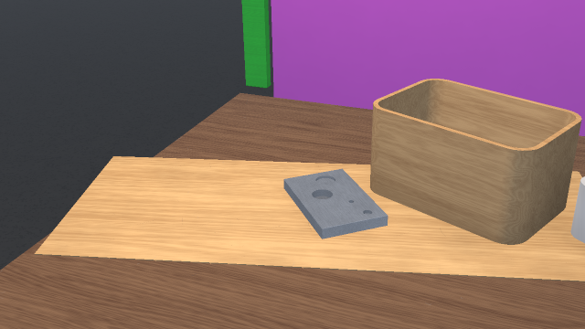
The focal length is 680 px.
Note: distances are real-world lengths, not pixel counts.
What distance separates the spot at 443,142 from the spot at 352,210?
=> 5 in
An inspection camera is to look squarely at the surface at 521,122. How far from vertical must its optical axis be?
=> 90°
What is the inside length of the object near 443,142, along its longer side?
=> 8 in
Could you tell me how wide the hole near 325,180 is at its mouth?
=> 1 in
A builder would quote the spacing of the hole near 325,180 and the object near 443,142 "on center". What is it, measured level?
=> 7 in
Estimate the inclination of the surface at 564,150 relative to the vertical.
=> 0°
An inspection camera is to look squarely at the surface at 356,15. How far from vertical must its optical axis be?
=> 90°
